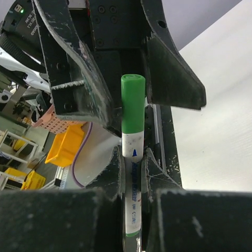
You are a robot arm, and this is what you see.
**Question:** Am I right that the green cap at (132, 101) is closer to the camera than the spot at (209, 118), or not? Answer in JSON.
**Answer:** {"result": true}

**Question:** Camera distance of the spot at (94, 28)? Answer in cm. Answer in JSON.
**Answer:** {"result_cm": 16.5}

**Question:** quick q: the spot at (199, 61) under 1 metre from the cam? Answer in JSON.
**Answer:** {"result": true}

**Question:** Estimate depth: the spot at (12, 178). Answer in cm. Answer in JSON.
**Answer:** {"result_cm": 344.5}

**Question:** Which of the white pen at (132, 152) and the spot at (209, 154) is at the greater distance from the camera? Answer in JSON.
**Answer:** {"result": "spot at (209, 154)"}

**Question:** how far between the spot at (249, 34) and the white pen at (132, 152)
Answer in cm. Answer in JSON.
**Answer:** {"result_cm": 48.8}

